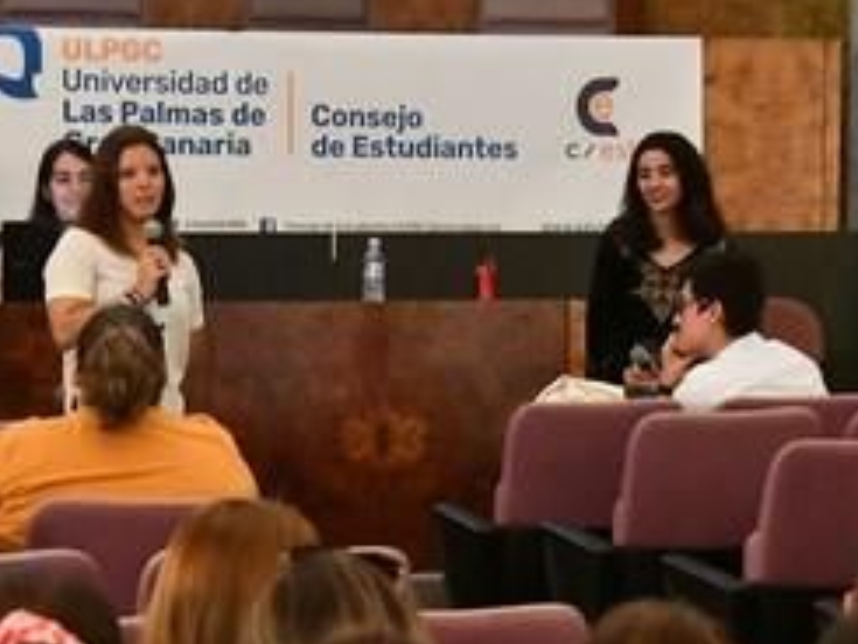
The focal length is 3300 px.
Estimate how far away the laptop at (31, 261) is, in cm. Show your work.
Edges: (31, 220), (31, 302)
Actual span ≈ 25.5 cm
Span in pixels = 302 − 220 = 82 px
Depth = focal length × actual span / span in pixels = 3300 × 25.5 / 82 = 1026.2 cm
